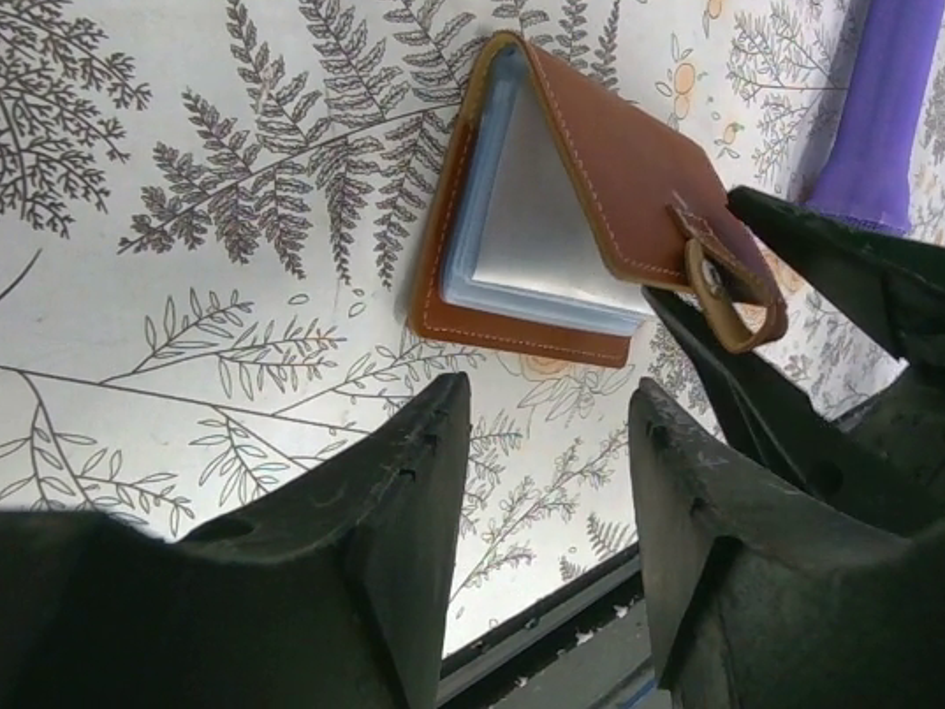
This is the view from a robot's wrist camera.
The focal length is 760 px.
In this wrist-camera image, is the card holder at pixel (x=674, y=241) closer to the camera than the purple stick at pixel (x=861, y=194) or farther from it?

closer

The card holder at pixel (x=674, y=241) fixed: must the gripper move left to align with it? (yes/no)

no

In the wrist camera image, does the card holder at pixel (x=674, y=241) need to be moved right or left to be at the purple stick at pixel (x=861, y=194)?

right

